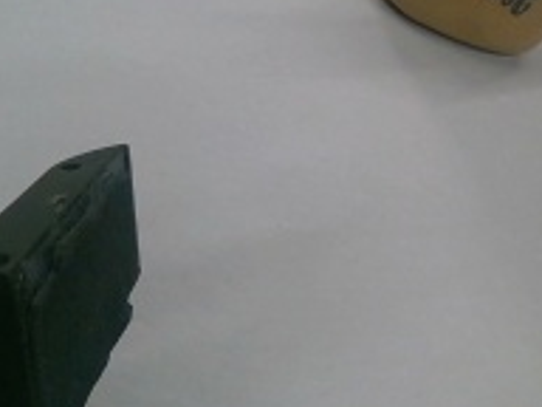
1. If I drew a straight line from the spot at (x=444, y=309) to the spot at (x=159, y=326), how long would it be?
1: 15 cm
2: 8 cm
2
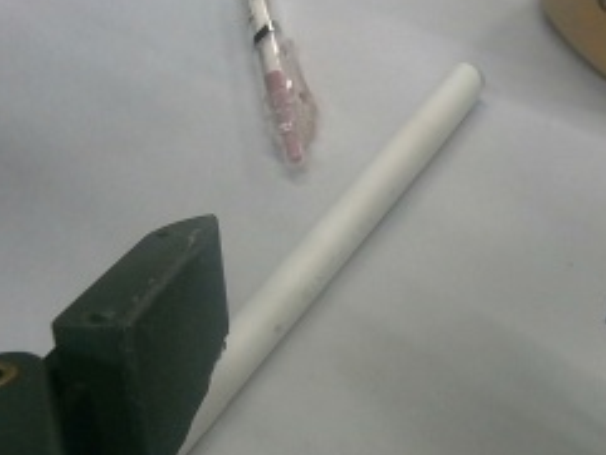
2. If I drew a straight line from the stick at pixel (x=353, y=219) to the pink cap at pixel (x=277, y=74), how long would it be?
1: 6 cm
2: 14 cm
1
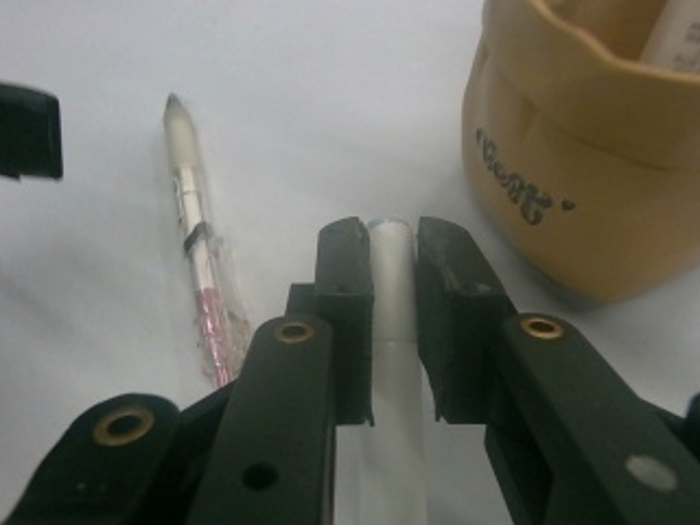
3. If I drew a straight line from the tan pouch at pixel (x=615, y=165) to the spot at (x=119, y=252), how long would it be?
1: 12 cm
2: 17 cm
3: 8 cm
2
